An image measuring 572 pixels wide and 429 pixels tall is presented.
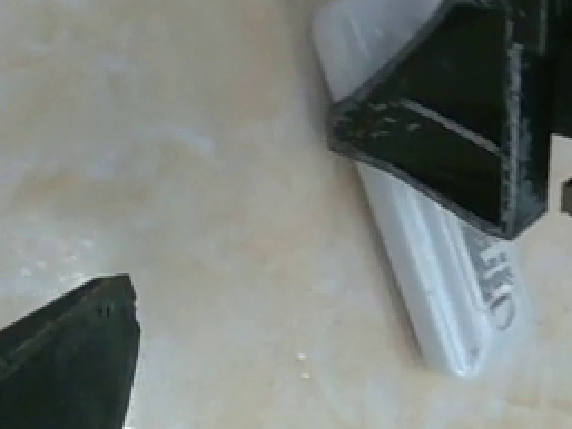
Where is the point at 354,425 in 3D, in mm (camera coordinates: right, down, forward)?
(23, 68, 314)

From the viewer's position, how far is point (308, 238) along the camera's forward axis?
30.6cm

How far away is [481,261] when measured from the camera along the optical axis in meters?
0.32

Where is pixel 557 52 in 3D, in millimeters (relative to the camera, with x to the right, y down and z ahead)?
(65, -39, 224)

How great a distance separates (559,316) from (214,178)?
164mm

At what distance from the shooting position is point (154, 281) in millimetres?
276

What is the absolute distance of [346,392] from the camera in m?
0.31

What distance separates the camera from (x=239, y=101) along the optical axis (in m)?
0.29

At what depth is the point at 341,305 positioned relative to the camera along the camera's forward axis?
0.31m

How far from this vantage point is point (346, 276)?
0.31 meters

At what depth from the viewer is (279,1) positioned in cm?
30.4

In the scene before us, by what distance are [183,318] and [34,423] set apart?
0.546 ft

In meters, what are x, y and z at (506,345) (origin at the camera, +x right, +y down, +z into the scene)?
(0.079, 0.047, 0.337)

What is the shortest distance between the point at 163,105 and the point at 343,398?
110 millimetres

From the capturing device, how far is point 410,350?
1.078ft

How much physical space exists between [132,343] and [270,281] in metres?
0.14

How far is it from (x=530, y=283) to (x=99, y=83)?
0.606 ft
